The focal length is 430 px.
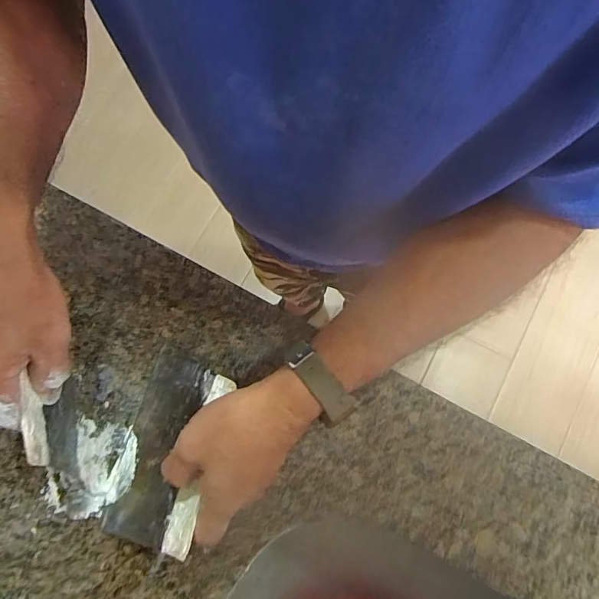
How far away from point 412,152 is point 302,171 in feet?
0.247

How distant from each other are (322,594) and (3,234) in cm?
51.8

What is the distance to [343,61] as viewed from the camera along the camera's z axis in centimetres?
19.1

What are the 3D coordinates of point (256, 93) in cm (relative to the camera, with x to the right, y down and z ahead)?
(-2.3, -11.1, 23.2)

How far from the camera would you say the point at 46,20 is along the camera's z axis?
28.1 centimetres

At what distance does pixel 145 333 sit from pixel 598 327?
4.297 feet

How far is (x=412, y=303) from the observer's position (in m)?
0.268

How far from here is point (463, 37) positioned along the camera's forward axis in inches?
6.29

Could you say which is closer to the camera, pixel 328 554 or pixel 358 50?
pixel 358 50

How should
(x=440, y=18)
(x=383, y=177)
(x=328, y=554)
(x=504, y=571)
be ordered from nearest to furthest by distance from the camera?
(x=440, y=18) → (x=383, y=177) → (x=504, y=571) → (x=328, y=554)

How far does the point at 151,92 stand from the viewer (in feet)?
0.991

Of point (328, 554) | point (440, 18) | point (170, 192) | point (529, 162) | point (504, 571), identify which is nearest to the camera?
point (440, 18)

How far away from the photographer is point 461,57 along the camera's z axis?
0.167 meters

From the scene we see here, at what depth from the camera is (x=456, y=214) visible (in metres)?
0.266

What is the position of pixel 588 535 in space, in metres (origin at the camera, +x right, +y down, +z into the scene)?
(0.219, 0.179, 0.326)

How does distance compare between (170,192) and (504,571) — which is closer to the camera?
(504,571)

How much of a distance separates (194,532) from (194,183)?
131.6 centimetres

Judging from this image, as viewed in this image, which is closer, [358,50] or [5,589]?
[358,50]

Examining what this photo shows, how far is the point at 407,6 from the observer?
15.7cm

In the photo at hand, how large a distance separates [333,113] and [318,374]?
0.486 feet

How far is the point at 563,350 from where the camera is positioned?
4.026 ft

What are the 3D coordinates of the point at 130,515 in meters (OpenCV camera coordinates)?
(-0.127, 0.163, 0.324)

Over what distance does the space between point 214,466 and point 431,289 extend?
172mm
